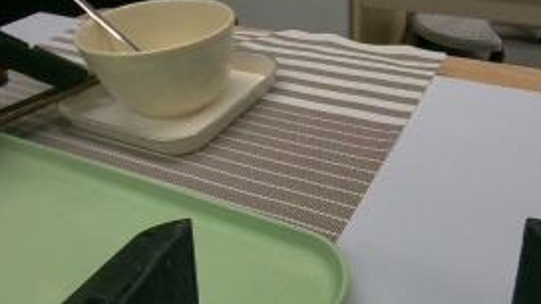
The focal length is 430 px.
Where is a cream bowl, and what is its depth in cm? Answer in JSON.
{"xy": [164, 82], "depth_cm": 30.9}
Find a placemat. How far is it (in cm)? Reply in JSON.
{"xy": [291, 163], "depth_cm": 30.5}
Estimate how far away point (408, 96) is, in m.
0.37
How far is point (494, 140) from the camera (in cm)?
31.6
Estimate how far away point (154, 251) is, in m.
0.08
